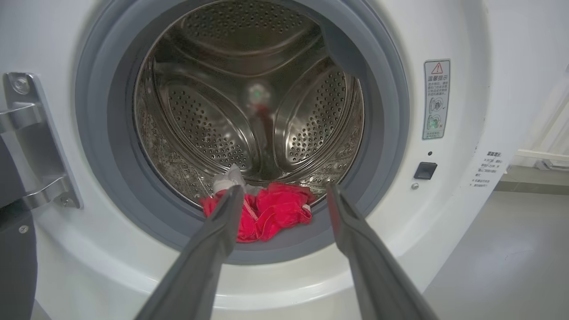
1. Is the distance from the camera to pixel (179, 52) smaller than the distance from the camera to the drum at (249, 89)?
yes
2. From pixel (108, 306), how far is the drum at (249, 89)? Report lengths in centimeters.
46.2cm
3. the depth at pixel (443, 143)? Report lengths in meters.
0.229m
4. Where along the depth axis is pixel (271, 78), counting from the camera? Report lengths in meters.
0.501m
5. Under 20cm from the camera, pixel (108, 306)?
no
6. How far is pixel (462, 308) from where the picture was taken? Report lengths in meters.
0.546m
